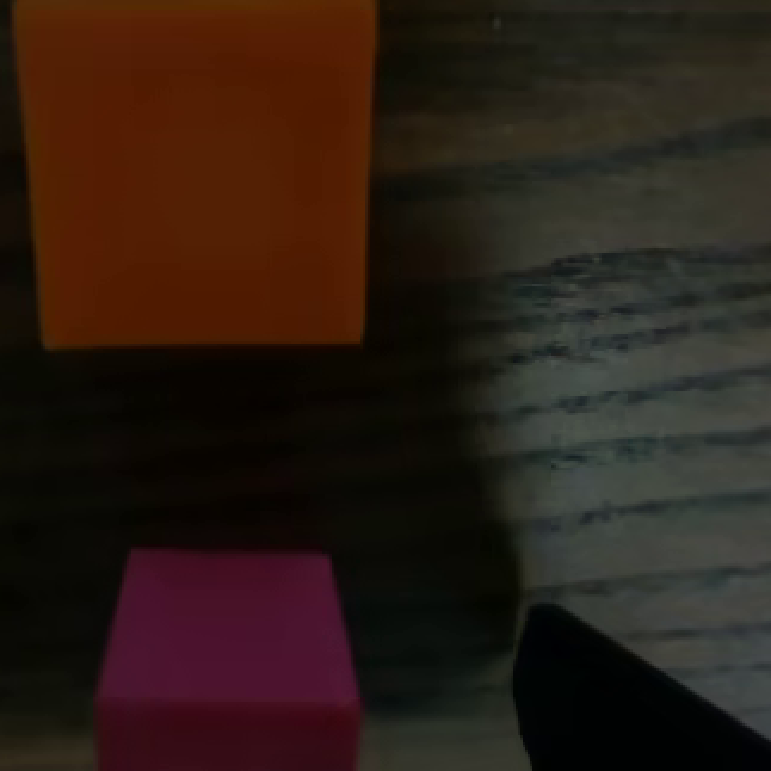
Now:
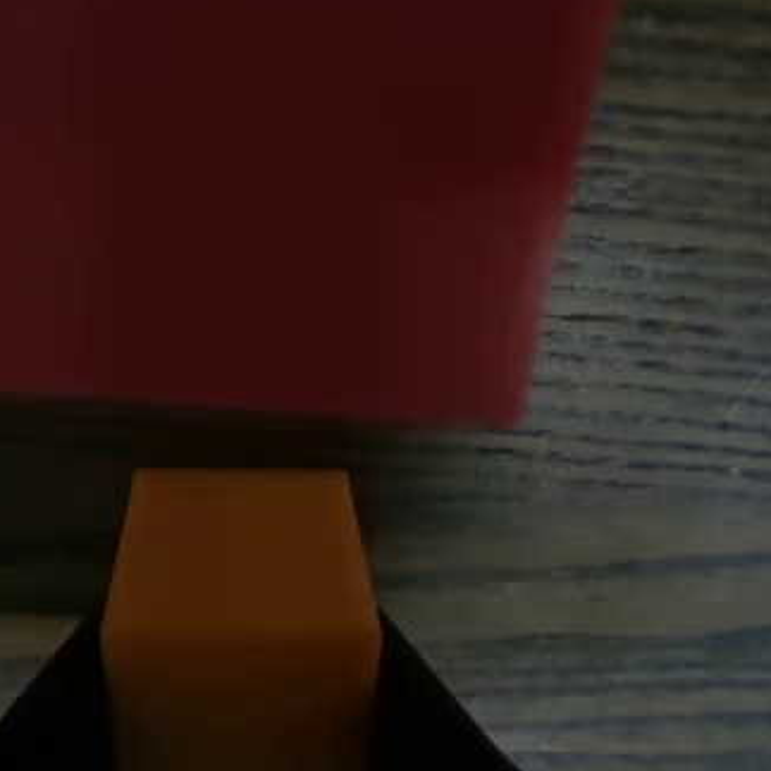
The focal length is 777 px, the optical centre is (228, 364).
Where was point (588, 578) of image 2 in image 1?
[638, 165]
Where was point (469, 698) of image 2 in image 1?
[514, 363]
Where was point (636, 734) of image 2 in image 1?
[716, 399]
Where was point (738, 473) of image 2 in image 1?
out of view
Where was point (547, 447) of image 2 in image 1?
out of view
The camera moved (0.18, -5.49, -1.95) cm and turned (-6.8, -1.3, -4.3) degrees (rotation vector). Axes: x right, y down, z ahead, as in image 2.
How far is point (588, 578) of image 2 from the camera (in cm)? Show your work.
Match in image 1: (638, 165)
Lens distortion: small
Without the rotation = (638, 165) rotated by (6.8, 1.3, 4.3) degrees = (694, 94)
Disparity in y = 94 − 578 = -484 px
Pixels from centre = 94 − 364 = -270 px
Depth = (focal length × move down − pixels from centre × move ahead) / disparity = (777 × (-5.49) − (-270) × (-1.95)) / (-484) = (-4265.73 − 526.5) / (-484) = -4792.23 / (-484) = 9.9 cm
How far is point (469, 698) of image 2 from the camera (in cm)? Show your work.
Match in image 1: (514, 363)
Lens distortion: small
Without the rotation = (514, 363) rotated by (6.8, 1.3, 4.3) degrees = (539, 293)
Disparity in y = 293 − 698 = -405 px
Pixels from centre = 293 − 364 = -71 px
Depth = (focal length × move down − pixels from centre × move ahead) / disparity = (777 × (-5.49) − (-71) × (-1.95)) / (-405) = (-4265.73 − 138.45) / (-405) = -4404.18 / (-405) = 10.9 cm
